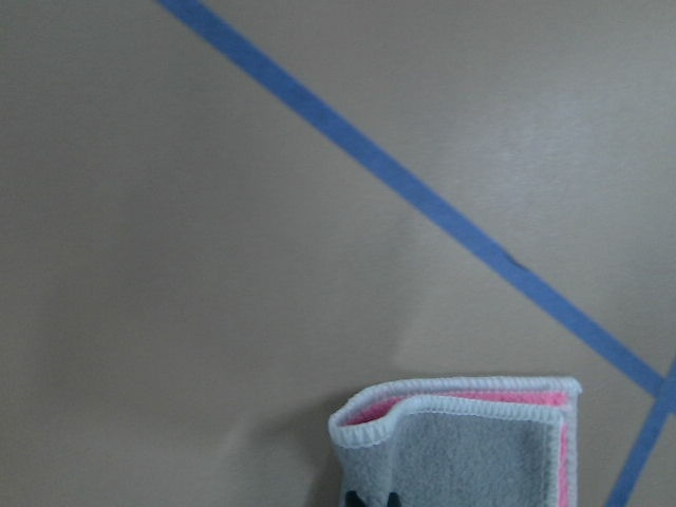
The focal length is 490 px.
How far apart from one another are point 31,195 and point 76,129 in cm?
2.6

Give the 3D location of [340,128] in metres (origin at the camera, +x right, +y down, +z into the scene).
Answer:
(0.001, -0.048, 0.186)

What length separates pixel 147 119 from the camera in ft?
0.553

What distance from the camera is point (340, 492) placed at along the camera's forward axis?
0.173 meters

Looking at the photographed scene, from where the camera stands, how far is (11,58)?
0.159 meters

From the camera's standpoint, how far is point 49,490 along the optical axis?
15.5 cm

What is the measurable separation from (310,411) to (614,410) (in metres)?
0.133

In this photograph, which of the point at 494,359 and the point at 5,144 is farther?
the point at 494,359

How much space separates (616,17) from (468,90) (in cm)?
8.7

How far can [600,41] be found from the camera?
0.718 ft

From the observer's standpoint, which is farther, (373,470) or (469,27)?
(469,27)

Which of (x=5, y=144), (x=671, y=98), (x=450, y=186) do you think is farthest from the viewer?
(x=671, y=98)

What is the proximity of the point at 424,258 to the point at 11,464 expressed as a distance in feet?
0.510

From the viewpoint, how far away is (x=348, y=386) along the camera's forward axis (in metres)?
0.180

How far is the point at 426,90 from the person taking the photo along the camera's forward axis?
0.642 ft

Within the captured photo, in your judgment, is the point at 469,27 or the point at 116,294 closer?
the point at 116,294

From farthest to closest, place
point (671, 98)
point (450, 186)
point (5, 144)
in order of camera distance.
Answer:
point (671, 98) → point (450, 186) → point (5, 144)

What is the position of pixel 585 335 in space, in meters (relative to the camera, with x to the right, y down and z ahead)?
(0.105, 0.034, 0.208)

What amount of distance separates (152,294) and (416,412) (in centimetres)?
10.0

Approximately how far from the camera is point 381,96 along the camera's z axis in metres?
0.191

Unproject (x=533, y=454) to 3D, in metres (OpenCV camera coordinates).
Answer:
(0.074, 0.075, 0.184)

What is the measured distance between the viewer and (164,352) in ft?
0.544

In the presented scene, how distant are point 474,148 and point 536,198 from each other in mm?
34
